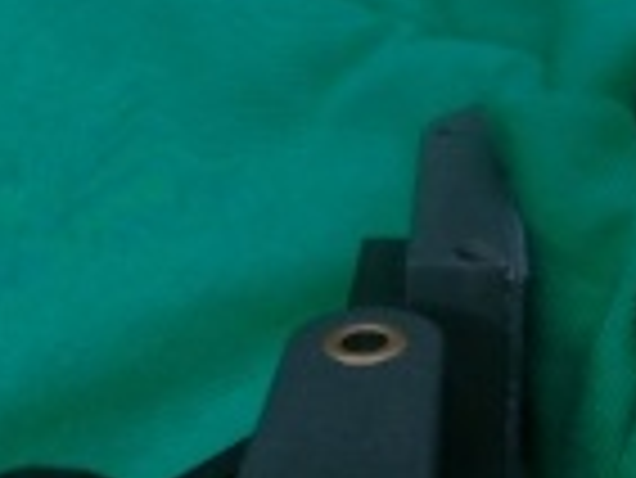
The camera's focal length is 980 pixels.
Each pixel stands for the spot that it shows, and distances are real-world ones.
Q1. Tell me how far it is between the spot at column 489, row 471 and the spot at column 530, row 290.
A1. approx. 1.5 cm

Q2. Work out how far the spot at column 439, row 259 is from the camera's viewpoint.
A2. approx. 7.7 cm

Q3. Estimate the distance that separates the spot at column 426, row 399 and the spot at column 439, row 259.
A3. approx. 1.5 cm

